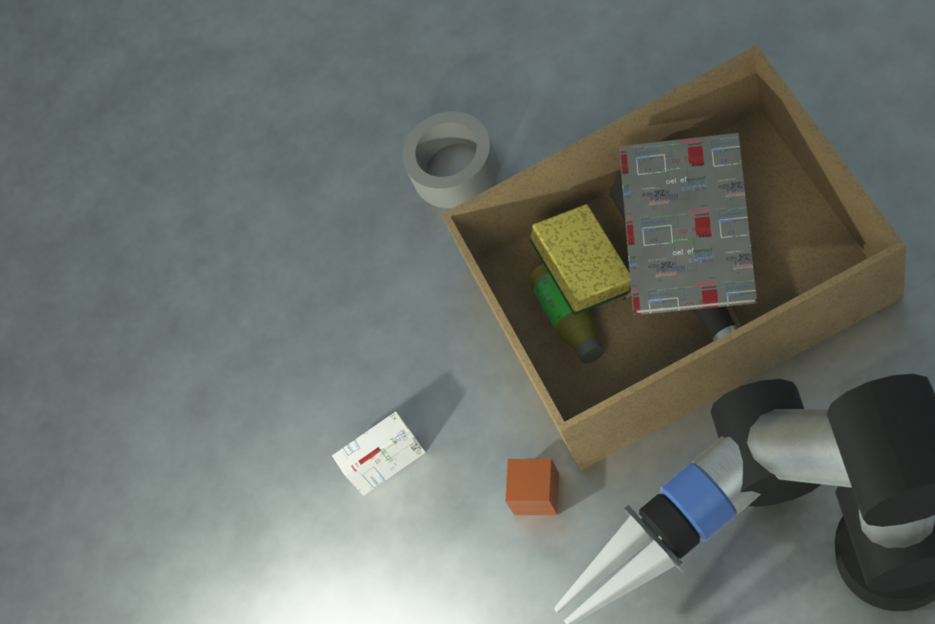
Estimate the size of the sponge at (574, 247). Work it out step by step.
Physical size: about 11.5 cm
Edge pixels: (555, 215), (606, 302)
Size in pixels = sqrt((606 - 555)^2 + (302 - 215)^2) = 101 px
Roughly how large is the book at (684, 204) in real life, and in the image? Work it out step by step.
Physical size: about 19.3 cm
Edge pixels: (678, 139), (695, 308)
Size in pixels = sqrt((695 - 678)^2 + (308 - 139)^2) = 170 px
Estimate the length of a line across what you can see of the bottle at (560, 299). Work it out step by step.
Physical size: about 12.6 cm
Edge pixels: (540, 265), (595, 359)
Size in pixels = sqrt((595 - 540)^2 + (359 - 265)^2) = 109 px
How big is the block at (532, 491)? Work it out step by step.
Physical size: about 6.0 cm
Edge pixels: (532, 459), (532, 514)
Size in pixels = 514 - 459 = 55 px
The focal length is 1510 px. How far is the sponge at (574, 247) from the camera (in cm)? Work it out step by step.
Distance = focal length * physical size / size in pixels = 1510 * 11.5 / 101 = 171.9 cm
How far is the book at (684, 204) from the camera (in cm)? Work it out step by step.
Distance = focal length * physical size / size in pixels = 1510 * 19.3 / 170 = 171.4 cm
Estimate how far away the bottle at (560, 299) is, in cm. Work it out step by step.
Distance = focal length * physical size / size in pixels = 1510 * 12.6 / 109 = 174.6 cm
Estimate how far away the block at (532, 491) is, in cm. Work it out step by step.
Distance = focal length * physical size / size in pixels = 1510 * 6.0 / 55 = 164.7 cm
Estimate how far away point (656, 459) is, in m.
1.62
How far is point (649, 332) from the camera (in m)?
1.69
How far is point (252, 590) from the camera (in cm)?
166.8
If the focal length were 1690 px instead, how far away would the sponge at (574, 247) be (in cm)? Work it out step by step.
Distance = focal length * physical size / size in pixels = 1690 * 11.5 / 101 = 192.4 cm
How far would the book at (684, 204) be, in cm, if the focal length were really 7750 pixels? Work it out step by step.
Distance = focal length * physical size / size in pixels = 7750 * 19.3 / 170 = 879.9 cm
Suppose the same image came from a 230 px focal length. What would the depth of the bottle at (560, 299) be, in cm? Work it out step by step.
Distance = focal length * physical size / size in pixels = 230 * 12.6 / 109 = 26.6 cm
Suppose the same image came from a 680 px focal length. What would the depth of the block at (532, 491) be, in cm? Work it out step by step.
Distance = focal length * physical size / size in pixels = 680 * 6.0 / 55 = 74.2 cm
